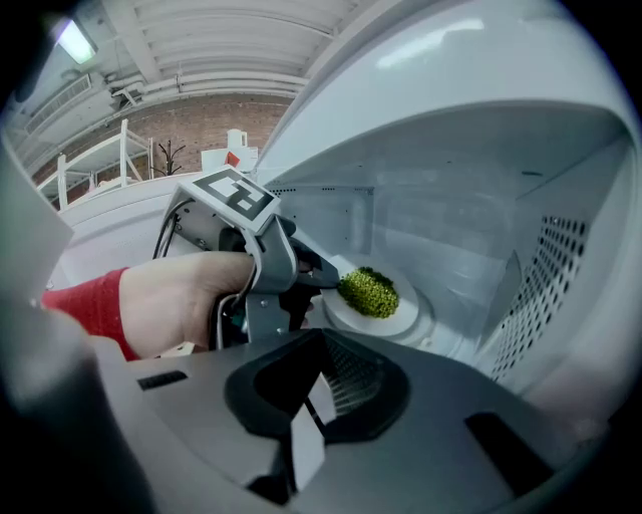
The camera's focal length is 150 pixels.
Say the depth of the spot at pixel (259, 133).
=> around 1523 millimeters
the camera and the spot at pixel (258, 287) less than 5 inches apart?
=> yes
